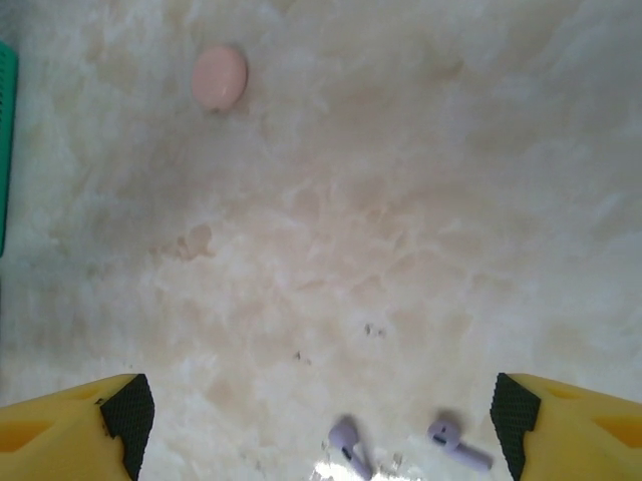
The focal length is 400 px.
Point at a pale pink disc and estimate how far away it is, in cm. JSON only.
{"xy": [219, 79], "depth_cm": 28.8}
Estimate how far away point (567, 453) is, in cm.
6.7
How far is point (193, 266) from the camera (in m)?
0.311
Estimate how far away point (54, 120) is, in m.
0.454
